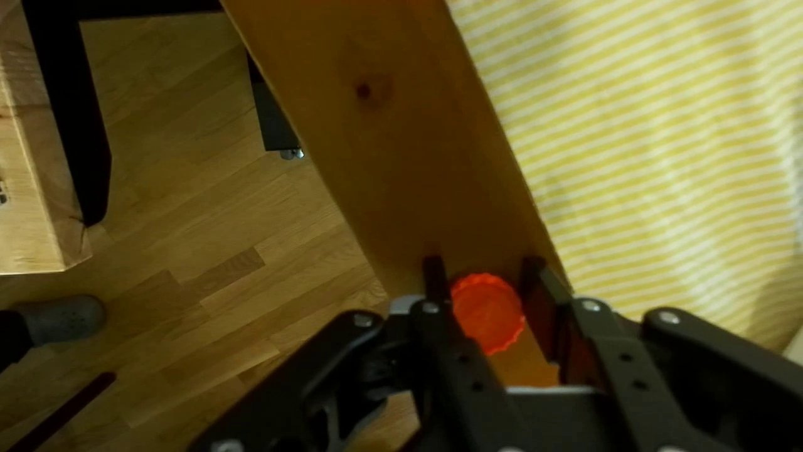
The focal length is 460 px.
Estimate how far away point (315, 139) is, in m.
0.157
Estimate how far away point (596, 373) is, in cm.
9.5
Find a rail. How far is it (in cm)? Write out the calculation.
Position in the image: (426, 144)
Edge pixels: (323, 180), (484, 89)
Apparent size = sqrt((484 - 323)^2 + (180 - 89)^2) = 185 px
Real size: about 6.3 cm
Depth = focal length * real size / apparent size = 460 * 6.3 / 185 = 15.7 cm
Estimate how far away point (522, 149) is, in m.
0.260
